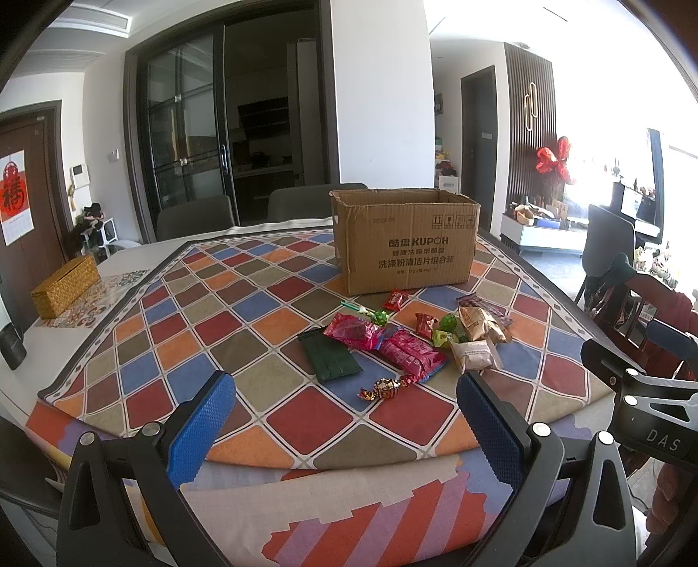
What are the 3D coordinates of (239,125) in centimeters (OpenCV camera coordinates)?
(-145.8, -236.1, 294.0)

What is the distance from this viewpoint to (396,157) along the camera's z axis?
57.13 inches

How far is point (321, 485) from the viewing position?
7.21 inches

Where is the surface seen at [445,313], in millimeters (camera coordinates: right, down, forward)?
(152, 26, 389)

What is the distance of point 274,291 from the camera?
47.4 centimetres

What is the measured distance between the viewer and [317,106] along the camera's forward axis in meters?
1.366

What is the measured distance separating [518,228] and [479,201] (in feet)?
3.904

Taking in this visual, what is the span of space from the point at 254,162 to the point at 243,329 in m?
3.613

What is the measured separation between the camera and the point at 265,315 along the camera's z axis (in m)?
0.409

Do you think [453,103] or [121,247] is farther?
[453,103]

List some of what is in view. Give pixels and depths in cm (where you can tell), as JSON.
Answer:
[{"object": "white packet", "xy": [473, 354], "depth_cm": 27.6}, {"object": "open cardboard box", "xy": [404, 244], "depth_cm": 40.0}, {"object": "dark green packet", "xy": [331, 360], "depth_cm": 30.9}, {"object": "patterned tablecloth", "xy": [174, 305], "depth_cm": 44.9}, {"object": "green lollipop", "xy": [378, 317], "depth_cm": 35.7}, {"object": "woven yellow box", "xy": [66, 285]}]

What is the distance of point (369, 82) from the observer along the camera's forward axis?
1.194 meters

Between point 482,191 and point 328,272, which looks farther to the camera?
point 482,191

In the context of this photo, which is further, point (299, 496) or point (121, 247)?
point (121, 247)

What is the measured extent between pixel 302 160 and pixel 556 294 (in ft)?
5.587

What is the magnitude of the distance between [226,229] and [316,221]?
39.4 cm

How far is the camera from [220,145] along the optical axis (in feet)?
4.667

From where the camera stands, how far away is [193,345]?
13.73 inches
